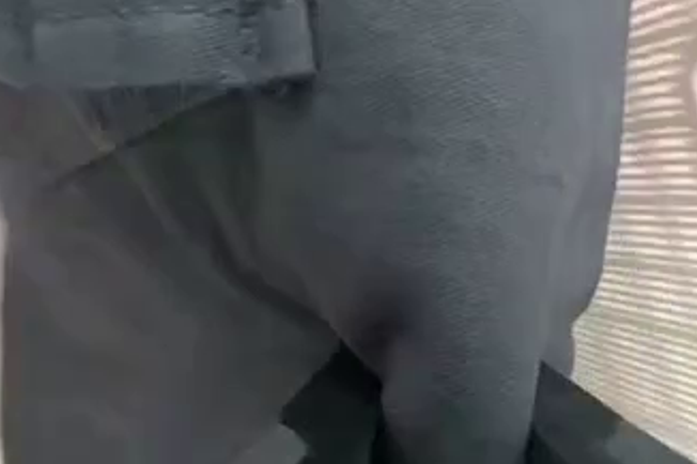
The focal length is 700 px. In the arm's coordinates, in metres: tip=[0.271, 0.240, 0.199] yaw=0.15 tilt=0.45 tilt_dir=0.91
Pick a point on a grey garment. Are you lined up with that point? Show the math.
Grey garment: pixel (460, 370)
Where the gripper would land: (244, 274)
Gap right in the image ≈ -0.011 m (measured in the arm's xy plane; from this camera angle, the point appears right of the landing spot)
Gap up in the image ≈ 0.007 m (measured in the arm's xy plane; from this camera angle, the point appears below the landing spot)
Image right, in the arm's axes = (cos(yaw), sin(yaw)) = (cos(0.15), sin(0.15)) = (0.989, 0.149)
Image up, in the arm's axes = (-sin(yaw), cos(yaw)) = (-0.149, 0.989)
Move = gap right × image right + gap up × image up = -0.011 × (0.989, 0.149) + 0.007 × (-0.149, 0.989) = (-0.012, 0.005) m
Goal = tip + move = (0.271, 0.240) + (-0.012, 0.005) = (0.259, 0.245) m
Distance to move = √((-0.012)² + 0.005²) = 0.013 m
Lined up (within 0.02 m)? 0.013 < 0.02, so yes
